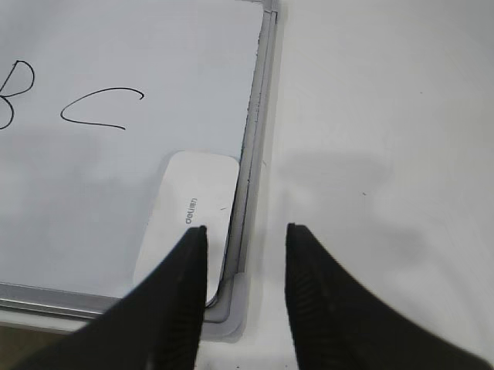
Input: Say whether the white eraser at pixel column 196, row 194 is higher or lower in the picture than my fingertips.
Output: Higher
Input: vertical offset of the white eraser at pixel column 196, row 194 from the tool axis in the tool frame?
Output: 7.2cm down
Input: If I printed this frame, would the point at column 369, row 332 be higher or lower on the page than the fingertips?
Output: Lower
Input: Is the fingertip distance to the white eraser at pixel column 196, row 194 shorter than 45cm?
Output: Yep
